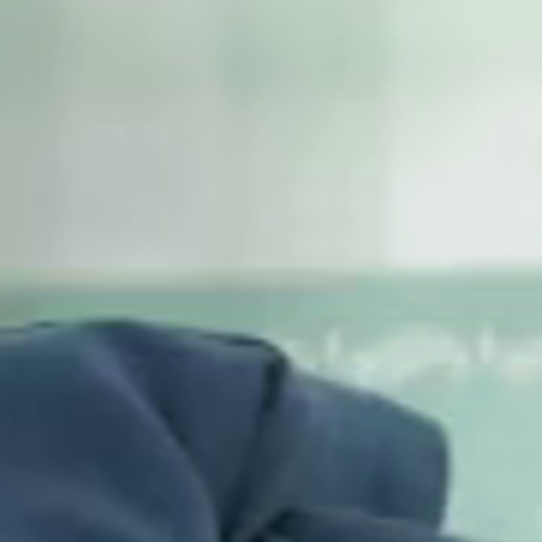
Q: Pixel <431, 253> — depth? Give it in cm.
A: 32.7 cm
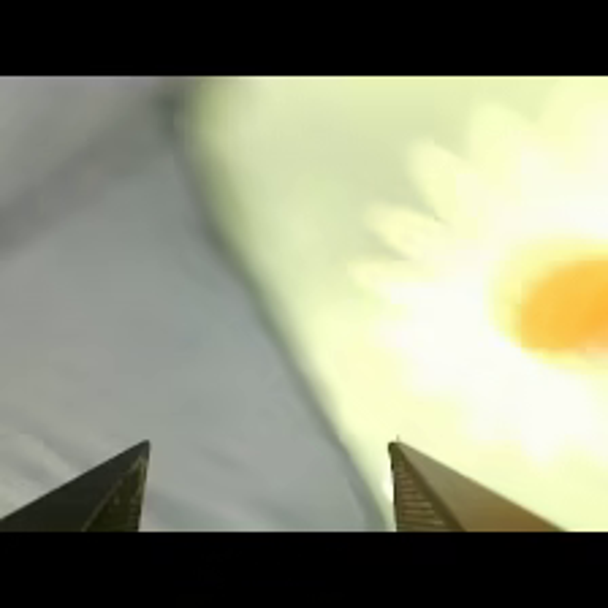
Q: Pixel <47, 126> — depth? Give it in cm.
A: 25.4 cm
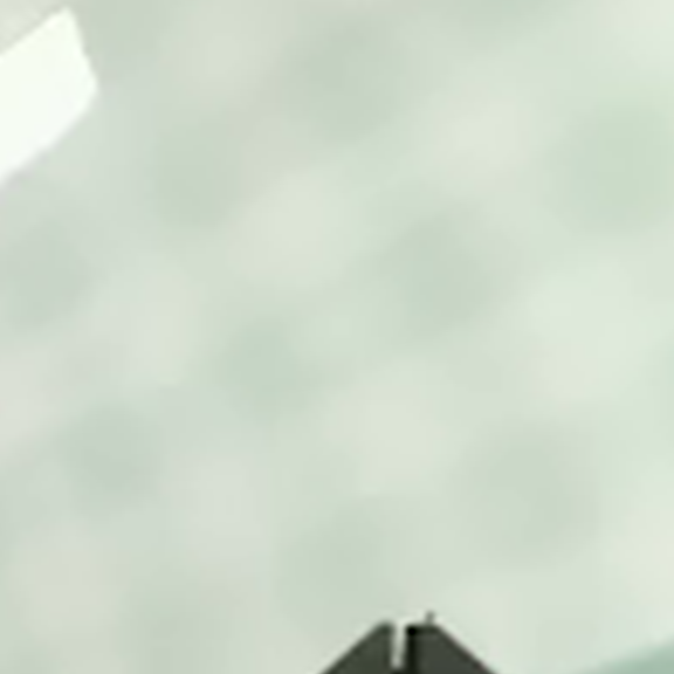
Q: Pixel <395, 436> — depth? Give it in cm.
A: 54.4 cm
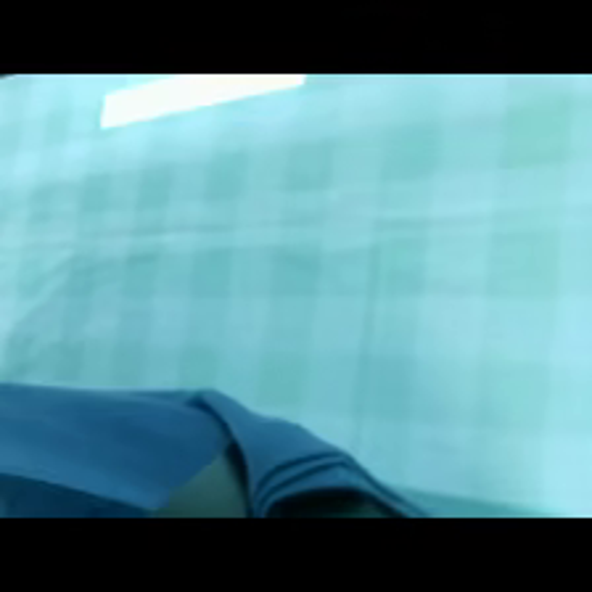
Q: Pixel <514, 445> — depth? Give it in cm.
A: 35.2 cm
